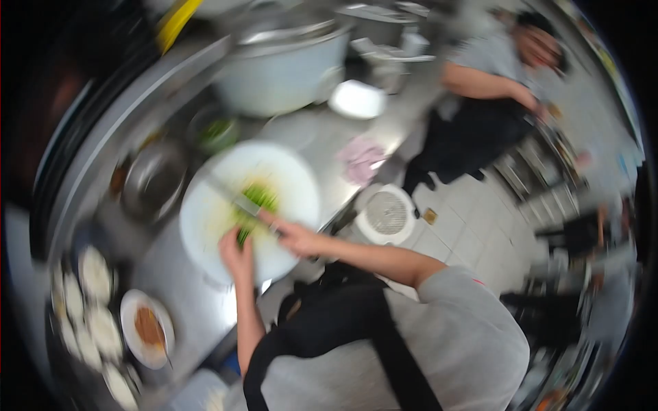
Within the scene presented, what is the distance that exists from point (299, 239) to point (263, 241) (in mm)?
106

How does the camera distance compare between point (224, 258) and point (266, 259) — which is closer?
point (224, 258)

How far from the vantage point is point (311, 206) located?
501 millimetres

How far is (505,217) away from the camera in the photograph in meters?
1.47

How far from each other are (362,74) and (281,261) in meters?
0.66

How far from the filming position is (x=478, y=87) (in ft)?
1.69

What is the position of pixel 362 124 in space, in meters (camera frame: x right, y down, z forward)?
(0.102, -0.280, 0.613)

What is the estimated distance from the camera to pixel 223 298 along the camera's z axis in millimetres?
430

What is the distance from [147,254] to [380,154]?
30.35 inches

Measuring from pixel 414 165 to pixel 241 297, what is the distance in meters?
1.16

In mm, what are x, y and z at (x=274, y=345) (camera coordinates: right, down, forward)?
(-70, 170, 227)

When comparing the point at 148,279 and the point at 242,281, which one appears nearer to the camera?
the point at 242,281

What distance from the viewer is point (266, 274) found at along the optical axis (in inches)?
18.48

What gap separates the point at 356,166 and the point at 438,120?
707mm

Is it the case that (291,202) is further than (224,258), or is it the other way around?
(291,202)

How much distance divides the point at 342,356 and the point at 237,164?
493 millimetres

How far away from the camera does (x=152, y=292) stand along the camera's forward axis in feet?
1.45

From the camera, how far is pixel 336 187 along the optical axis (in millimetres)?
514

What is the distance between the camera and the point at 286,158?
0.52 metres

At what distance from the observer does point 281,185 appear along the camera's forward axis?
19.70 inches

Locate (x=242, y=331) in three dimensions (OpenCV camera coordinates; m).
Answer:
(-0.178, 0.242, 0.357)
